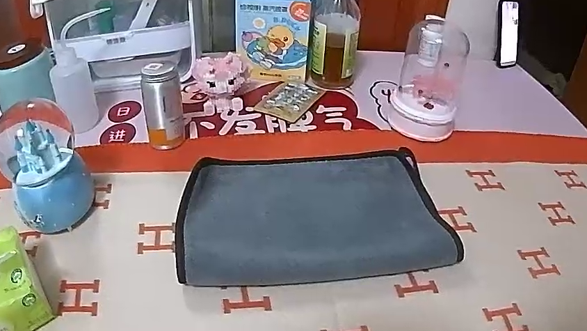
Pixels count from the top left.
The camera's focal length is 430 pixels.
(1) Where in the image do you see a blue snow globe, and how far from the camera (in m)?
Solution: 48,174, 0.40 meters
(2) Point to a bottle, then give the depth in m.
Solution: 336,35, 0.62 meters
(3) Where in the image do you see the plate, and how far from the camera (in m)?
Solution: I'd need a view that shows the plate, and this one doesn't.
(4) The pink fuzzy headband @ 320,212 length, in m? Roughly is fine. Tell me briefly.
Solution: There isn't a pink fuzzy headband in this view.
